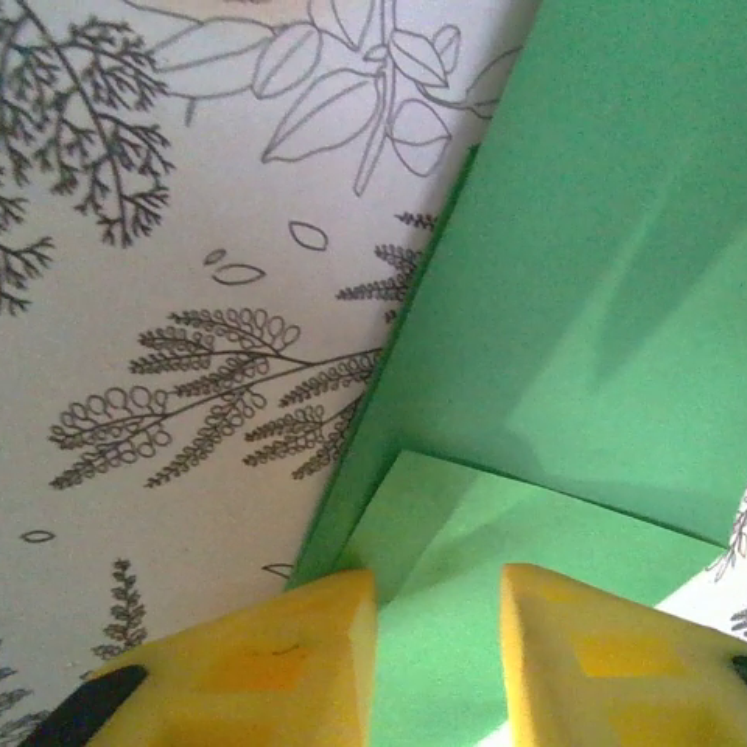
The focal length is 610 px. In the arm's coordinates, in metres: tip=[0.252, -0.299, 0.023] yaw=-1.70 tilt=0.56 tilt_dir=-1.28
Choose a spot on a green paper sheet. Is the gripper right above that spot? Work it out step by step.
Green paper sheet: at (441, 528)
Spot straight below the gripper: (424, 581)
Offset right in the picture: about 0.003 m
Offset up in the picture: about 0.009 m
Picture right, in the arm's axes = (cos(yaw), sin(yaw)) = (cos(-1.70), sin(-1.70)) = (-0.129, -0.992)
Picture up, in the arm's axes = (-sin(yaw), cos(yaw)) = (0.992, -0.129)
Move = offset right * picture right + offset up * picture up = 0.003 * (-0.129, -0.992) + 0.009 * (0.992, -0.129) = (0.009, -0.004) m
Target = tip + move = (0.252, -0.299) + (0.009, -0.004) = (0.261, -0.303) m
Length of the move = sqrt(0.009^2 + (-0.004)^2) = 0.010 m
Lined up (within 0.02 m)? 0.010 < 0.02, so yes
